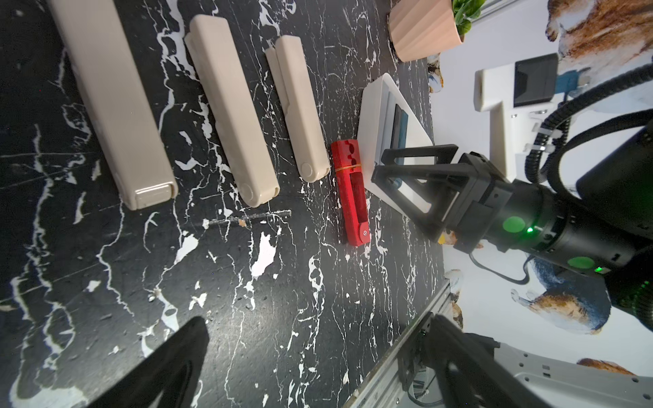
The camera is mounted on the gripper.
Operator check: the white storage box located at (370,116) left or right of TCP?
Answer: right
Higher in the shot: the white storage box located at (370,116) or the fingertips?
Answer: the white storage box located at (370,116)
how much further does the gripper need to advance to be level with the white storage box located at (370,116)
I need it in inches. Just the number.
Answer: 12.0
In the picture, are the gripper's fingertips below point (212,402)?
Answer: no
